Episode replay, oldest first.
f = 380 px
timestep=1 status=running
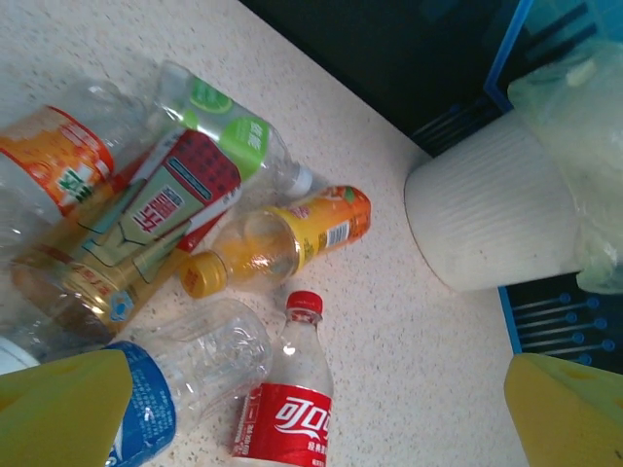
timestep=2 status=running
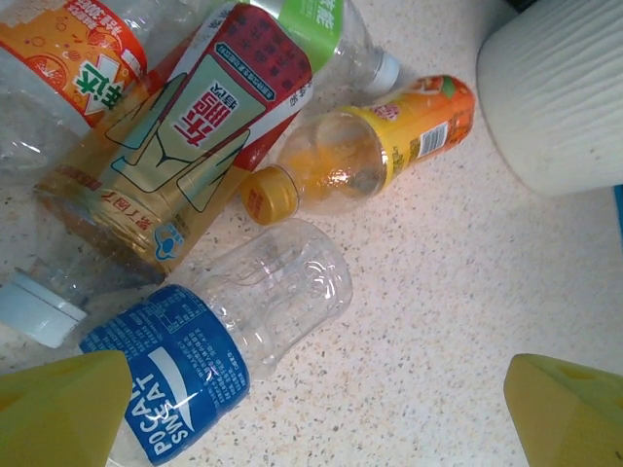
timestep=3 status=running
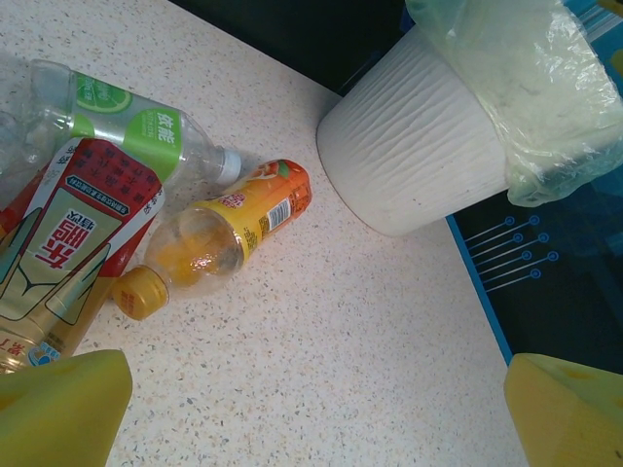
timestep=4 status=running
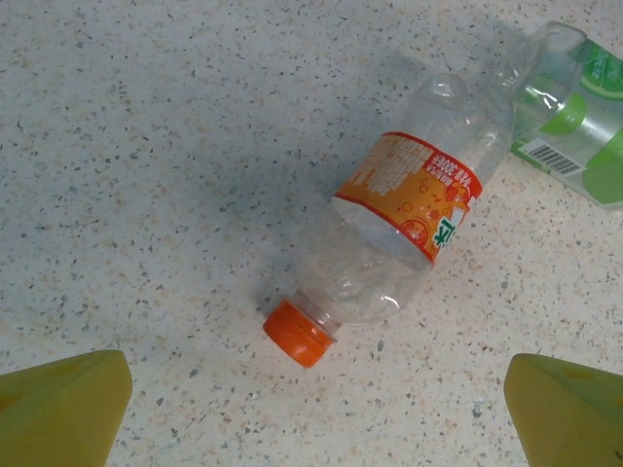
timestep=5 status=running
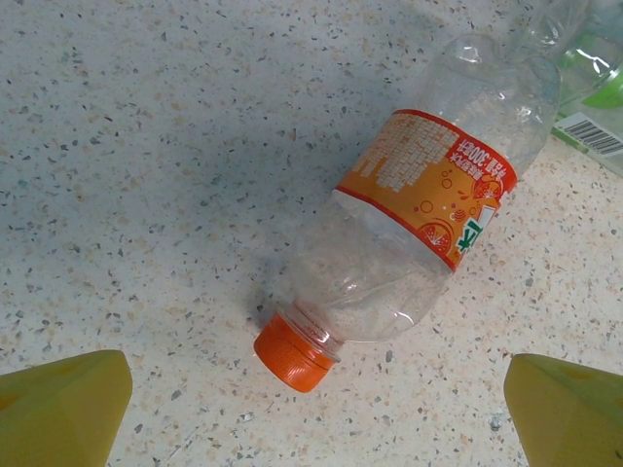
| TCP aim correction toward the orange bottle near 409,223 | 3.1cm to the right / 1.7cm up. |
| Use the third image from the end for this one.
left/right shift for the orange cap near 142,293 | 10.5cm to the left. |
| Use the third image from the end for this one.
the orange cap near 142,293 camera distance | 22.5cm. |
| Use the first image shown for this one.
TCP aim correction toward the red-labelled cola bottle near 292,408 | 1.5cm to the left / 13.8cm down. |
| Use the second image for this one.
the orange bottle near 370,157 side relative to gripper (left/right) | Right. |
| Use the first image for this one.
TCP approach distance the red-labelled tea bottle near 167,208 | 13.6cm. |
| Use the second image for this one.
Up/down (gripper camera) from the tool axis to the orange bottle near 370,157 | Up. |
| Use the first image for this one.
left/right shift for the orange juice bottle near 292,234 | 2.0cm to the left. |
